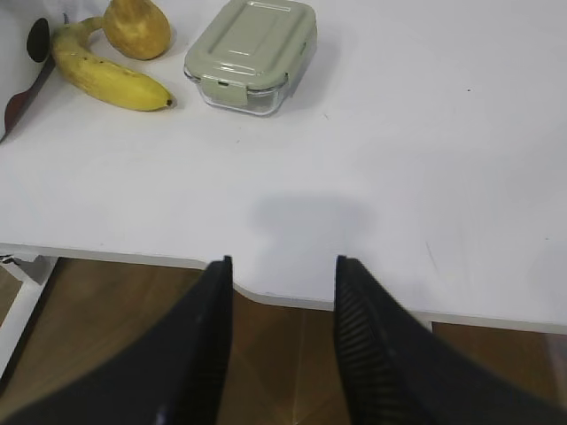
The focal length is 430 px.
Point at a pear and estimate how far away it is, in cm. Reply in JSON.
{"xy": [137, 29], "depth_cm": 47.1}
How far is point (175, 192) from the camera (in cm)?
39.8
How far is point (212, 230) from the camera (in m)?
0.373
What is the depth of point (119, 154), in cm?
42.7
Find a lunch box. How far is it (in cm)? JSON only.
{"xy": [252, 53], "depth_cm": 41.6}
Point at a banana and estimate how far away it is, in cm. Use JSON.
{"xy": [102, 74], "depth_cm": 44.1}
